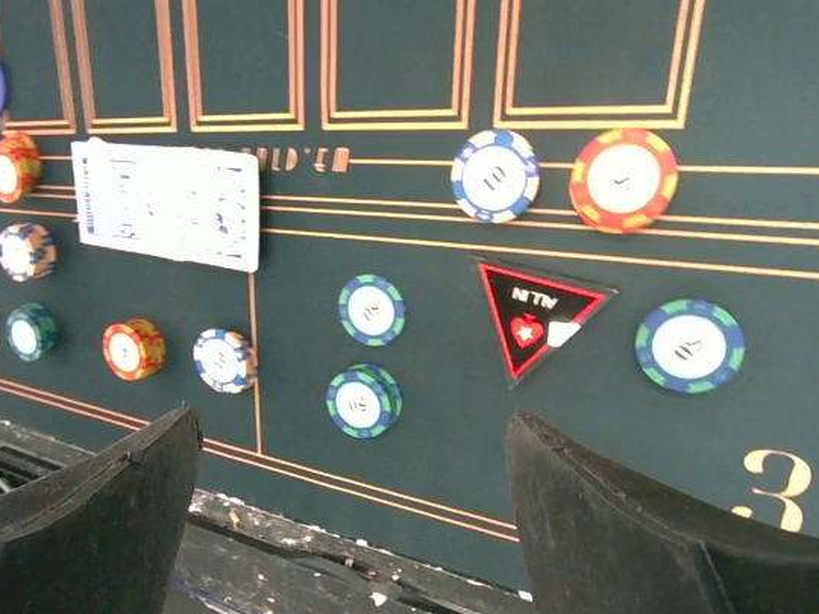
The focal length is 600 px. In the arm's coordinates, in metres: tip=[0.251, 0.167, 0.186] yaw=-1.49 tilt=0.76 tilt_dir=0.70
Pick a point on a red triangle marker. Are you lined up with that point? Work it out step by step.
Red triangle marker: pixel (542, 307)
Going straight down, the gripper lands at: (515, 306)
Gap right in the image ≈ 0.012 m
Gap up in the image ≈ 0.001 m
Image right, in the arm's axes = (cos(yaw), sin(yaw)) = (cos(-1.49), sin(-1.49)) = (0.081, -0.997)
Image up, in the arm's axes = (-sin(yaw), cos(yaw)) = (0.997, 0.081)
Move = gap right * image right + gap up * image up = 0.012 * (0.081, -0.997) + 0.001 * (0.997, 0.081) = (0.002, -0.012) m
Target = tip + move = (0.251, 0.167) + (0.002, -0.012) = (0.253, 0.155) m
Distance to move = sqrt(0.002^2 + (-0.012)^2) = 0.012 m
Lined up (within 0.02 m)? 0.012 < 0.02, so yes
